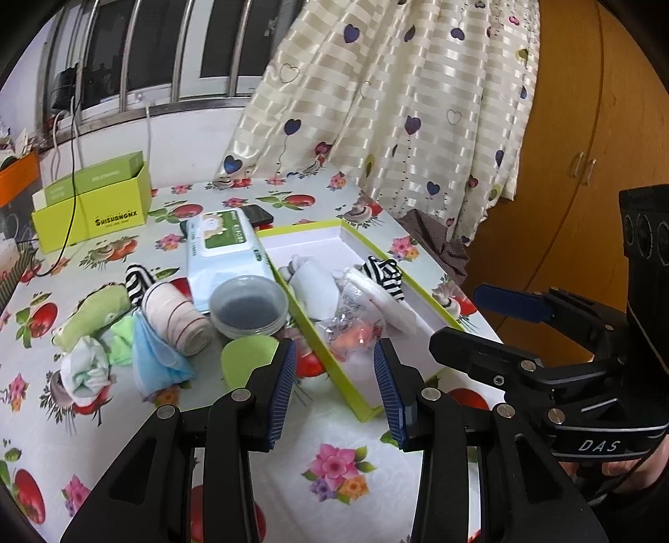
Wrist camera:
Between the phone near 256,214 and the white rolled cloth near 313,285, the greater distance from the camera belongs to the phone.
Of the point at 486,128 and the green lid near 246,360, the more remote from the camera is the point at 486,128.
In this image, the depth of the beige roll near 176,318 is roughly 19.5cm.
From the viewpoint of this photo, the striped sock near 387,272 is 32.8cm away.
